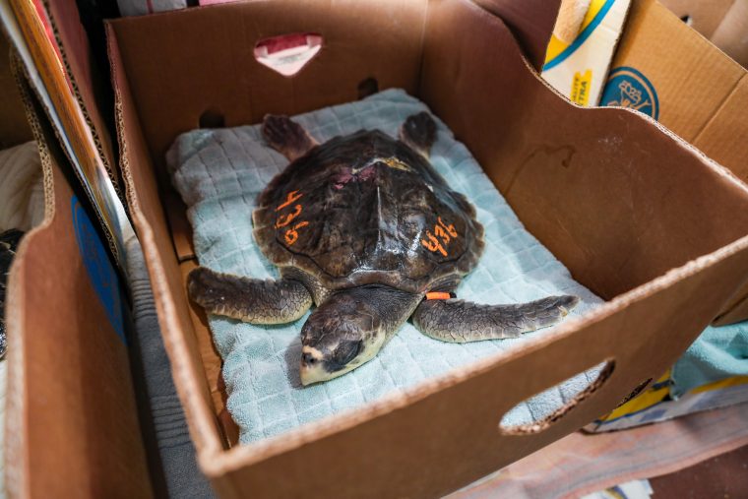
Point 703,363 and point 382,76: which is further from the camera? point 382,76
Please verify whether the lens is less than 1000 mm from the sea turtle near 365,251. yes
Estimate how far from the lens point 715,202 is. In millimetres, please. 432 mm
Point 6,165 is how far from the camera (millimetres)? 534 mm
